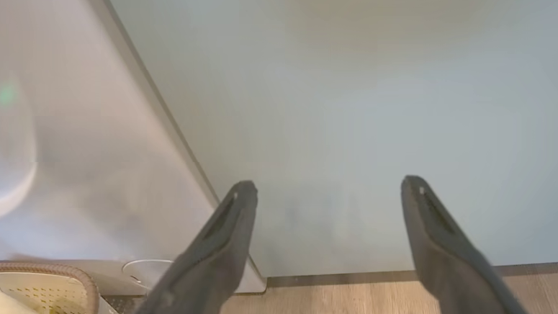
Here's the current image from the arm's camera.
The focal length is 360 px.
Question: how far between the spot at (542, 238) and the pale green cabinet panel @ (410, 66)
In centimeters, please.
Answer: 28.8 centimeters

Question: how far between the spot at (384, 259) and the spot at (423, 1)
In centimeters, please.
Answer: 30.4 centimeters

Question: how far between the spot at (541, 98) and the spot at (265, 162)
In centimeters, please.
Answer: 20.0 centimeters

